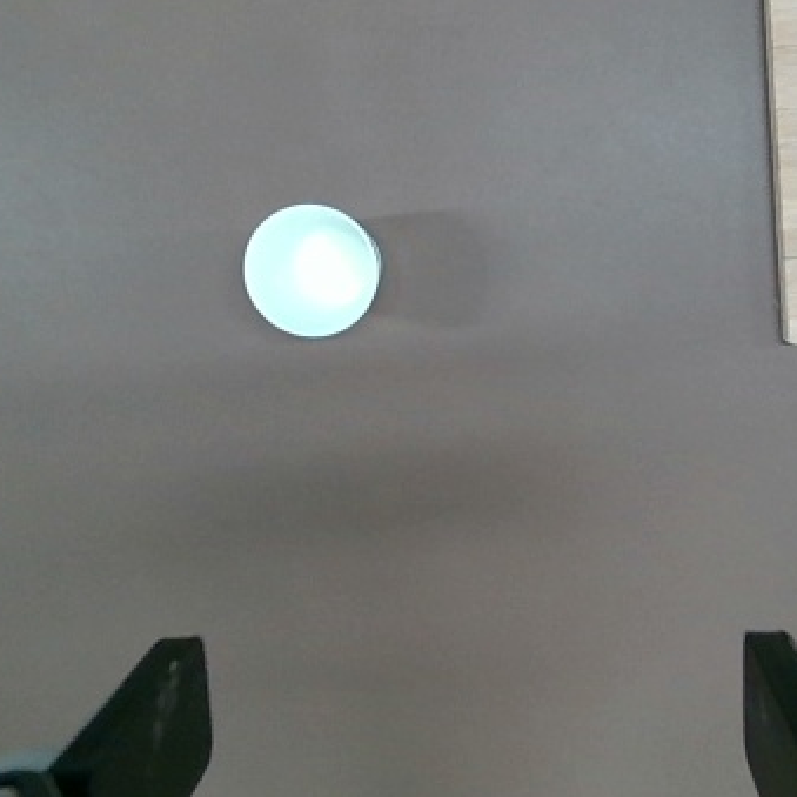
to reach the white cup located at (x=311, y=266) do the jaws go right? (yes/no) No.
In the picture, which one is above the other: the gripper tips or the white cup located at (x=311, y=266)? The white cup located at (x=311, y=266) appears above the gripper tips in the picture.
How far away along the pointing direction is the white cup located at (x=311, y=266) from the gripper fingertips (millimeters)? 401mm from the fingertips.
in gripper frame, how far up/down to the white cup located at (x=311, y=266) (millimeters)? You'd move 44mm up.
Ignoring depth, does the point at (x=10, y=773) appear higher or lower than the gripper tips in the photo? The point at (x=10, y=773) is lower in the photo.
